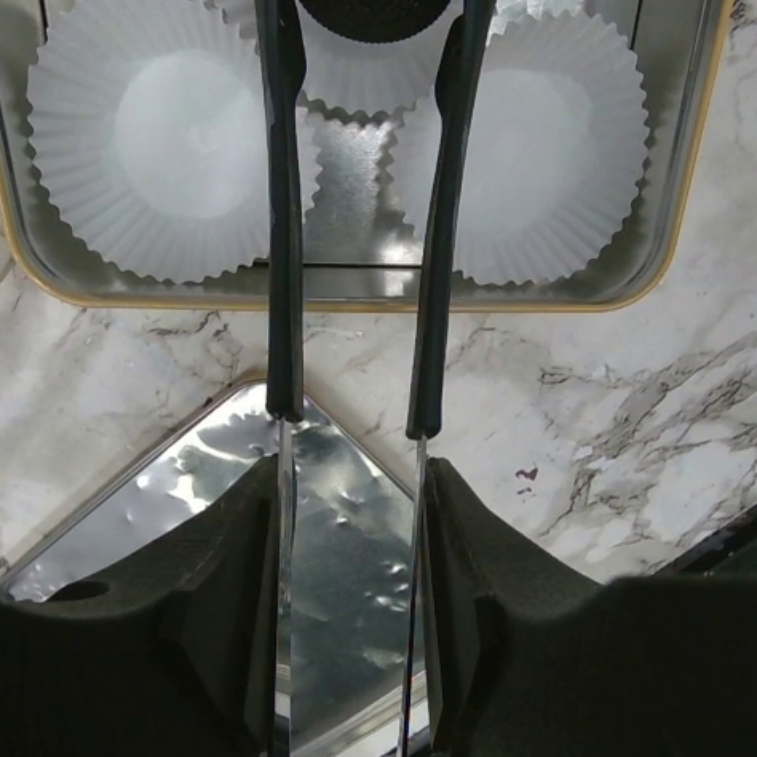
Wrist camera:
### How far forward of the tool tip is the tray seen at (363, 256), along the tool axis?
Counting only the direction the gripper points, the tray seen at (363, 256) is ahead of the jaw tips by 100 mm.

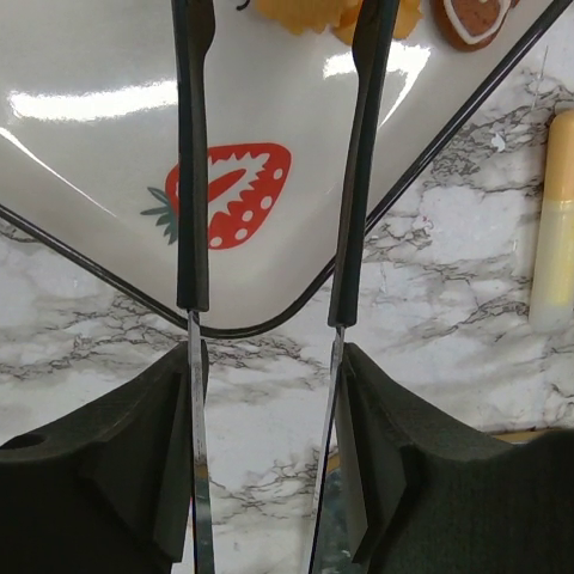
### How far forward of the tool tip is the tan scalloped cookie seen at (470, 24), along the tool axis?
Counting only the direction the gripper points, the tan scalloped cookie seen at (470, 24) is ahead of the jaw tips by 121 mm.

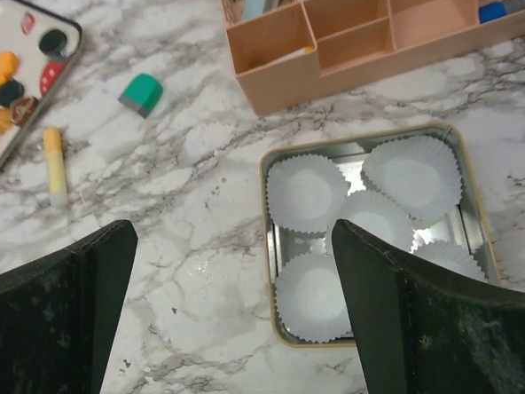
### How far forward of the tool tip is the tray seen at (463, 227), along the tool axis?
Counting only the direction the gripper points, the tray seen at (463, 227) is ahead of the jaw tips by 100 mm.

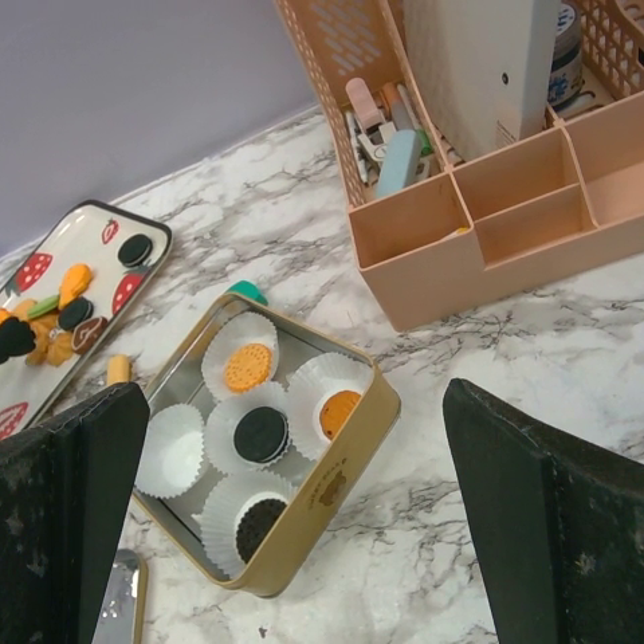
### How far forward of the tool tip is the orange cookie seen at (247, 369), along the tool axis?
Counting only the direction the gripper points, the orange cookie seen at (247, 369) is ahead of the jaw tips by 188 mm.

